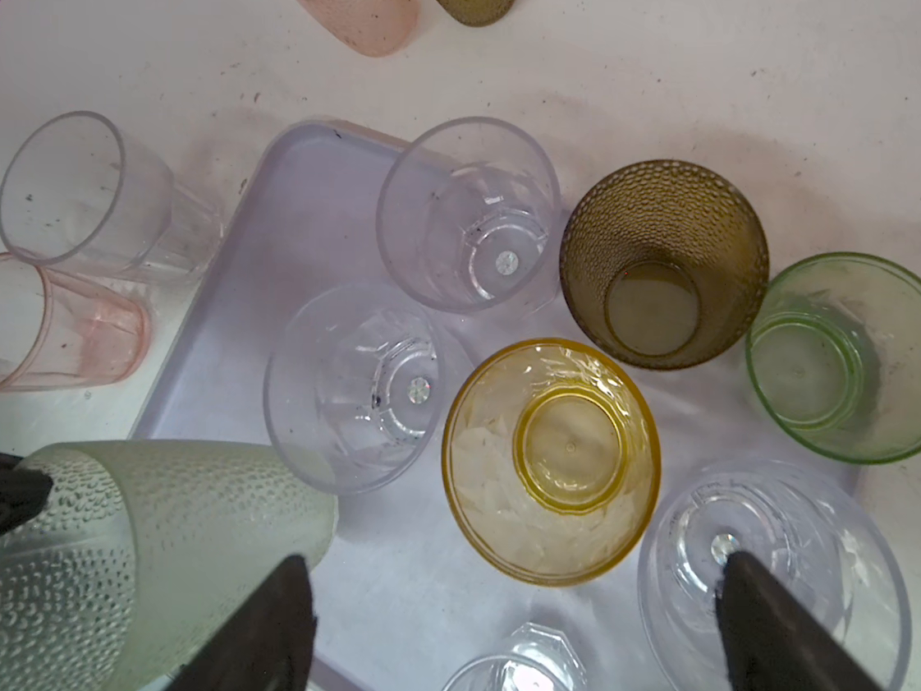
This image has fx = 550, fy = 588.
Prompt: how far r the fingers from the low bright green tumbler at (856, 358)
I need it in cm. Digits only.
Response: 24.0

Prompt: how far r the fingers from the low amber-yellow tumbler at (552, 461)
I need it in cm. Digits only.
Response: 20.2

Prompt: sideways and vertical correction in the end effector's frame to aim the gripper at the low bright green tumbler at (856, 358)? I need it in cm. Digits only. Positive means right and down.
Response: 17.0, 6.7

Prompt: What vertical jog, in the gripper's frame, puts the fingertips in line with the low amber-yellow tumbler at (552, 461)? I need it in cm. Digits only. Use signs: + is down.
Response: 12.7

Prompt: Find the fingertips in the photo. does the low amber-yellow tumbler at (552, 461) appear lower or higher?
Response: higher

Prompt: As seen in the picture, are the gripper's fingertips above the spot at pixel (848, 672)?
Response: yes

